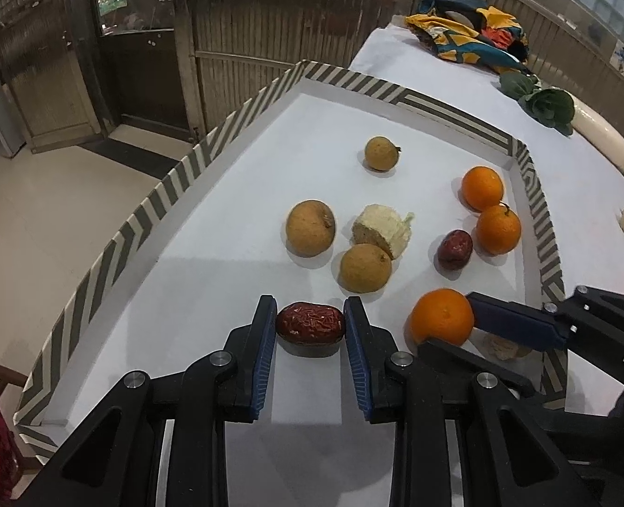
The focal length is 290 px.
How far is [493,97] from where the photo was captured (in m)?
0.331

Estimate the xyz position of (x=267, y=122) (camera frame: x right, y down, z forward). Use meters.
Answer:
(-0.035, -0.102, 0.207)

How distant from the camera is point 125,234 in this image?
11.1 cm

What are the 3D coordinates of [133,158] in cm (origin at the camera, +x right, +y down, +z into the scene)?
(-94.3, -49.0, 124.7)

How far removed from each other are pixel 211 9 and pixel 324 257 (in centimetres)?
96.4

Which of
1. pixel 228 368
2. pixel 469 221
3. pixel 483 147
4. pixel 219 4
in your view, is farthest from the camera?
pixel 219 4

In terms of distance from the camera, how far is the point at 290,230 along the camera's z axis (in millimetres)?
140

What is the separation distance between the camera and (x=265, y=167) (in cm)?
18.6

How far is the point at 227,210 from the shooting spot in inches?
6.46

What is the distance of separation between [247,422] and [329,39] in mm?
855

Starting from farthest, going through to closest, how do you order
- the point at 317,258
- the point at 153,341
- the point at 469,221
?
the point at 469,221, the point at 317,258, the point at 153,341

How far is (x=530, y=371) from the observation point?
0.391 ft

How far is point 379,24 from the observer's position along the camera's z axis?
549 mm

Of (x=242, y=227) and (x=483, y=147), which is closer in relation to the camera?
(x=242, y=227)

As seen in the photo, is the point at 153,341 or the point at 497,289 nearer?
the point at 153,341

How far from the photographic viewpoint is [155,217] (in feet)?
0.423

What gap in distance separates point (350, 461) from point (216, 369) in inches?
3.09

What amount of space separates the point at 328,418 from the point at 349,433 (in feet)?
0.039

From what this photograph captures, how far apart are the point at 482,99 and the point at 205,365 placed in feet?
1.453

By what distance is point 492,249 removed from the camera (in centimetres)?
15.7

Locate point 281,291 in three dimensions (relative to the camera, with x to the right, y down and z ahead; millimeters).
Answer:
(-15, 19, 142)

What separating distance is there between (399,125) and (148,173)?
133.5 cm
